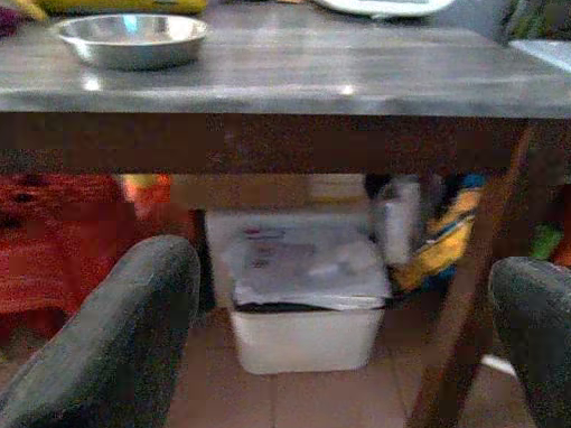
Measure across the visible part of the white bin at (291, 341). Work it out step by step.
Physical span ≈ 30.1 cm
Edge pixels: (237, 343), (373, 340)
Apparent span = √((373 - 237)² + (343 - 340)²) = 136 px
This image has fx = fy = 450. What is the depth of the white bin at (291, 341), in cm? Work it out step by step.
Depth = focal length · physical span / apparent span = 450 · 30.1 / 136 = 99.6 cm
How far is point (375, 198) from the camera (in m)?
1.109
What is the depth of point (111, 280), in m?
0.078
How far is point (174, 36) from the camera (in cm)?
52.6
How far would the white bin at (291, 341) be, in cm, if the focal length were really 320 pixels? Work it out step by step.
Depth = focal length · physical span / apparent span = 320 · 30.1 / 136 = 70.8 cm
